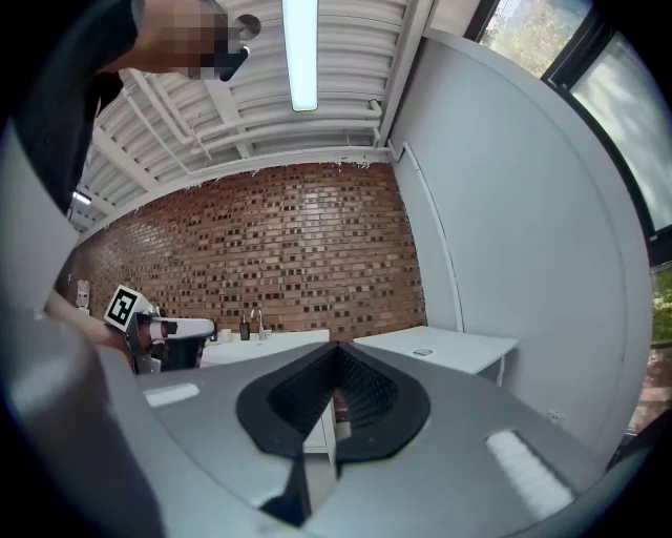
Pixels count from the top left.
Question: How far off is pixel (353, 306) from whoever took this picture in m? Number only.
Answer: 1.20

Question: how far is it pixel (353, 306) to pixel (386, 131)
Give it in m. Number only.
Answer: 1.81

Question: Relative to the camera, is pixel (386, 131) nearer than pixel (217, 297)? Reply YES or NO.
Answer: NO

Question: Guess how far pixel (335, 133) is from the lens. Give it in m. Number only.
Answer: 1.59

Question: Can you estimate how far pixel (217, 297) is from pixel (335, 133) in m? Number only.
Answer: 2.13

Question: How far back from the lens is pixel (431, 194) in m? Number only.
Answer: 1.04

